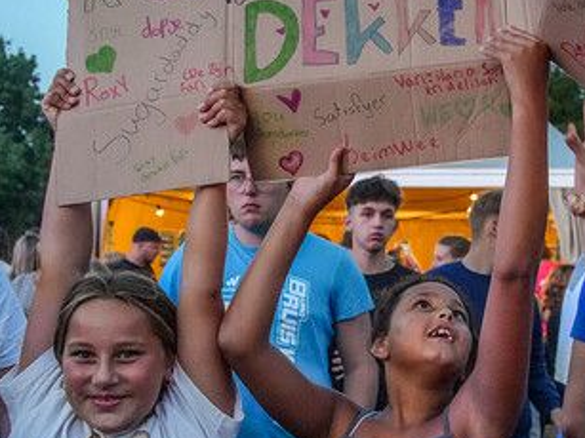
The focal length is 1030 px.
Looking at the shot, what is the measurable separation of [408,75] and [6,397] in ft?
3.91

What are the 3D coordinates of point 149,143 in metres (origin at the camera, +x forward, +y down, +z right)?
(2.44, -0.17, -0.33)

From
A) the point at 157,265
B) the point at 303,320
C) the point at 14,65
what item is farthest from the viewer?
the point at 14,65

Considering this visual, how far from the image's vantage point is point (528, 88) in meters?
2.24

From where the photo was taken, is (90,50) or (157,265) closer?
(90,50)

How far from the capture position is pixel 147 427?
234cm

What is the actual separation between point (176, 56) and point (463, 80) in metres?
0.67

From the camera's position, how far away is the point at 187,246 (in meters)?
2.47

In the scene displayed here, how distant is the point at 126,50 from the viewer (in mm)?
2479

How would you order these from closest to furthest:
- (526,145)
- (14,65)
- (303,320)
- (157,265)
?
(526,145) < (303,320) < (157,265) < (14,65)

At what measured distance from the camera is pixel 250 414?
11.9 ft

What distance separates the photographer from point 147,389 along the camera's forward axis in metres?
2.33

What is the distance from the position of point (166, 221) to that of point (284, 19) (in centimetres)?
1148

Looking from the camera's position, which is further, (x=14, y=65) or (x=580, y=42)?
(x=14, y=65)

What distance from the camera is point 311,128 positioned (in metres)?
2.46

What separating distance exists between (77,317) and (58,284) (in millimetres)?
178

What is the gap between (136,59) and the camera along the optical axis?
2.47 metres

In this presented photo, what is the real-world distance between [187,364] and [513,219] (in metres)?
0.82

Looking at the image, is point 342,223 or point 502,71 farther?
point 342,223

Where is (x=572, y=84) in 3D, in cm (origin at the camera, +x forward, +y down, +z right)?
(4083, -540, 1122)

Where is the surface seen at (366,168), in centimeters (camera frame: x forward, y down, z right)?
(247, -12, 18)

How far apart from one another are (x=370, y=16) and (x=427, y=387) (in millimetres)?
886

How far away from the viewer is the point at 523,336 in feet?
7.45
